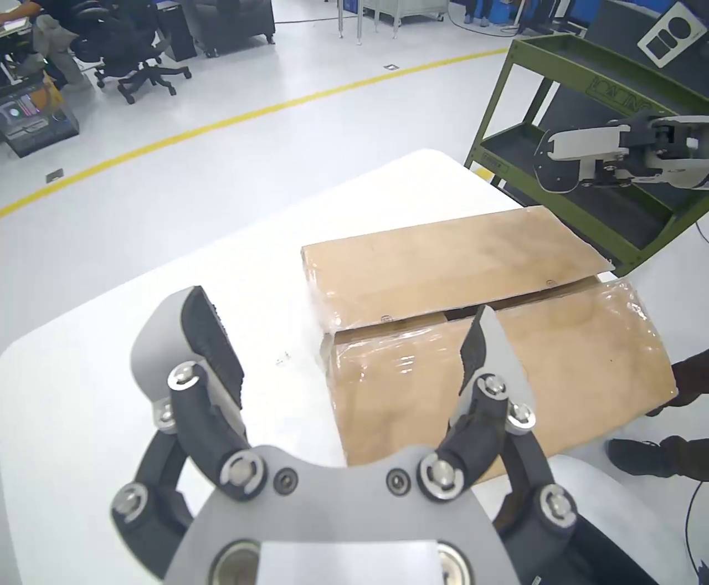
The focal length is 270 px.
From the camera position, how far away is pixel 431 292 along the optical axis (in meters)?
0.255

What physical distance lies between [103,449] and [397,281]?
0.441 m

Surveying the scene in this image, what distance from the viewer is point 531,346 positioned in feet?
0.763

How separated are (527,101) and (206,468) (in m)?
3.247

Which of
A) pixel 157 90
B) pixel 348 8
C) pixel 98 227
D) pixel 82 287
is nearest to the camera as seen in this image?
pixel 82 287

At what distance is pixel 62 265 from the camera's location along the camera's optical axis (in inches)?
48.67

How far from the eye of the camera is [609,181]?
20.9 cm

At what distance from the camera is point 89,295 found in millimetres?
1156

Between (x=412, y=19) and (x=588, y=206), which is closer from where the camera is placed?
(x=588, y=206)

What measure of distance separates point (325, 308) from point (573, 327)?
237 mm

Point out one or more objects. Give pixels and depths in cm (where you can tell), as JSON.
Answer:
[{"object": "box", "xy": [471, 309]}, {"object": "green metal cart", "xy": [569, 73], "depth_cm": 63.2}]

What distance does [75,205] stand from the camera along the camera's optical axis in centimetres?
145.4

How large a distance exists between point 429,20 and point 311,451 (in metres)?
5.454

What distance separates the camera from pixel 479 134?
0.940m

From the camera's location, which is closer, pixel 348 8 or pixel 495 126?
pixel 495 126

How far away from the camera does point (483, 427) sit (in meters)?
0.076

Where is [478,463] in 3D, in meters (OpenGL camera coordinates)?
(0.036, -0.045, -0.070)

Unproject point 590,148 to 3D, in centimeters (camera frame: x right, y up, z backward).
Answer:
(19.4, 11.7, -19.3)
